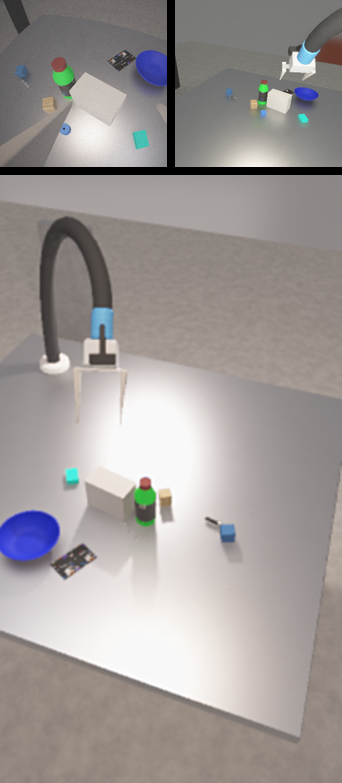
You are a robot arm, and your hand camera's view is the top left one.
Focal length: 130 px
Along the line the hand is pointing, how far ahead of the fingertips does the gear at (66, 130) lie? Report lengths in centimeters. Estimated 11.6 cm.
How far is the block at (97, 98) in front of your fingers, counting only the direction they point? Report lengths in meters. Approximately 0.115 m.
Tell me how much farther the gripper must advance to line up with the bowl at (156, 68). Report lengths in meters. 0.273 m from the fingertips.
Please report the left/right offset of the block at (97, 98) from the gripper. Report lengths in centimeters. I'd say 2.7 cm left.
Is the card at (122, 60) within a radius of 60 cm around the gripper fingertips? yes
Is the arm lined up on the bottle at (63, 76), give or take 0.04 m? no
